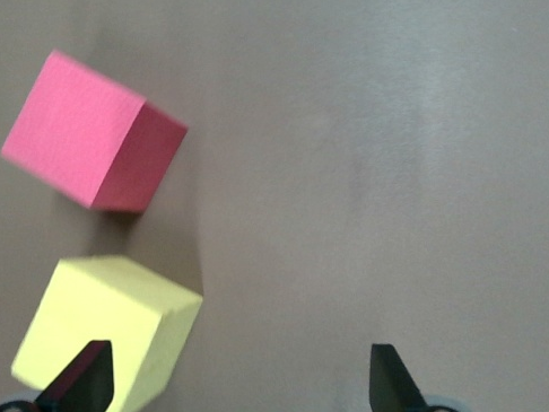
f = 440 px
Determine the axial distance between the fingertips and the yellow block seen at (112, 298). I need it in inches. Round it. -> 2
How far do the arm's fingertips sit from the pink block seen at (87, 134) (inches)? Round it. -> 5
Is the yellow block seen at (112, 298) positioned to the left or right of the gripper in this frame? -> left
